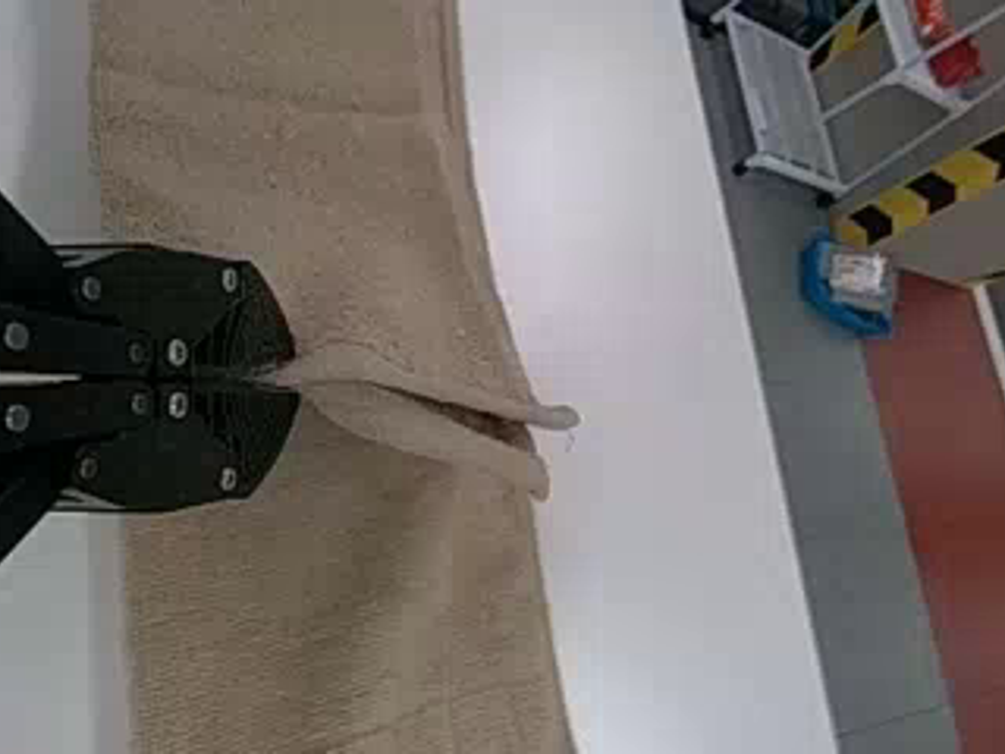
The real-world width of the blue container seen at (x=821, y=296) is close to 26.4 centimeters.
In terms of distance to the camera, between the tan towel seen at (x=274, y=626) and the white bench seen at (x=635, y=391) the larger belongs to the white bench.
